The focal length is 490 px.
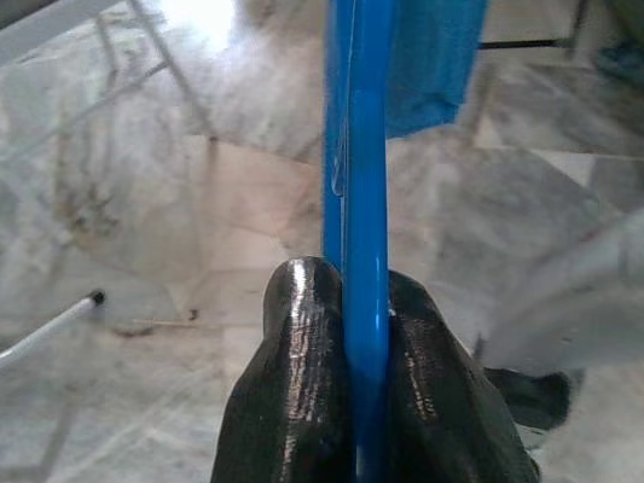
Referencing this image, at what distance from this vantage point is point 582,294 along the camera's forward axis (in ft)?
1.027

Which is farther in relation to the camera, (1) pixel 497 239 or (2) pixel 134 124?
(2) pixel 134 124

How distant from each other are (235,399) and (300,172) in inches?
39.99

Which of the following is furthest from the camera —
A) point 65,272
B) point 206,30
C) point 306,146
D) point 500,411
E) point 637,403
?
point 206,30

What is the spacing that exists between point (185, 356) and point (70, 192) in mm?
478

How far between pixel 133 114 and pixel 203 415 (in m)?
0.759

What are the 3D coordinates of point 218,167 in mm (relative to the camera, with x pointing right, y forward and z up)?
(-229, 1075, 163)

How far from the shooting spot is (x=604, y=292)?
0.298 meters

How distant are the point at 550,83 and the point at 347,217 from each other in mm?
1294

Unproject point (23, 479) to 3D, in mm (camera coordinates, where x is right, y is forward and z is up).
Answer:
(-467, 734, -373)

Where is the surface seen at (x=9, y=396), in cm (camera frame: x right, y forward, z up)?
(-53.5, 80.7, -26.5)

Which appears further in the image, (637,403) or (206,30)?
(206,30)

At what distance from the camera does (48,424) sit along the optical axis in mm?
779

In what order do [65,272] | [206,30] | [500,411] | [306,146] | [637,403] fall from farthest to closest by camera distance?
[206,30] > [306,146] > [65,272] > [637,403] > [500,411]

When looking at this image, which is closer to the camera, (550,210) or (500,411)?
(500,411)

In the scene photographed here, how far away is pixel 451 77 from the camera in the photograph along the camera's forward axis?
16.2 centimetres

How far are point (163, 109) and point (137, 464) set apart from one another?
81.0 cm

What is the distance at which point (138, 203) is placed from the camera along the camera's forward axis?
3.347 ft

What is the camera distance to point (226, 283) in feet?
2.991

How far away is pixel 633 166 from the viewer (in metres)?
1.035

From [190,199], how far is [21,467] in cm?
56.2

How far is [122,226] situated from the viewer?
38.83 inches

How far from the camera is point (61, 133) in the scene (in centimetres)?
114.5
